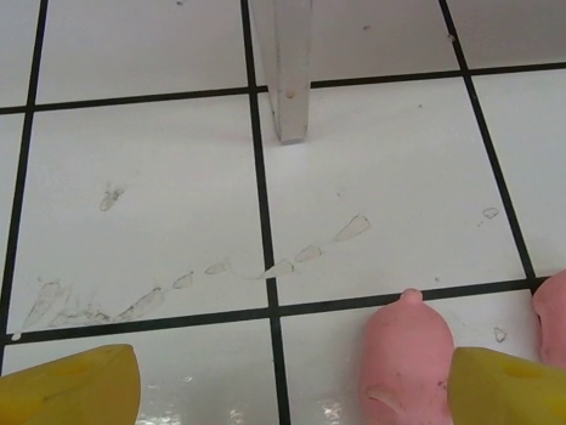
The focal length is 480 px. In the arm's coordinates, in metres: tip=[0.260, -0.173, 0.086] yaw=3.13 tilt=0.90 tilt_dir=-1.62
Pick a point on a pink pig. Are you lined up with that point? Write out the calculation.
Pink pig: at (408, 343)
Spot straight below the gripper: (281, 392)
Gap right in the image ≈ 0.039 m
Gap up in the image ≈ 0.013 m
Image right, in the arm's axes = (cos(yaw), sin(yaw)) = (cos(3.13), sin(3.13)) = (-1.000, 0.012)
Image up, in the arm's axes = (-sin(yaw), cos(yaw)) = (-0.012, -1.000)
Move = gap right * image right + gap up * image up = 0.039 * (-1.000, 0.012) + 0.013 * (-0.012, -1.000) = (-0.039, -0.013) m
Goal = tip + move = (0.260, -0.173) + (-0.039, -0.013) = (0.221, -0.186) m
Length of the move = sqrt((-0.039)^2 + (-0.013)^2) = 0.041 m
Lined up (within 0.02 m)? 0.041 >= 0.02, so no
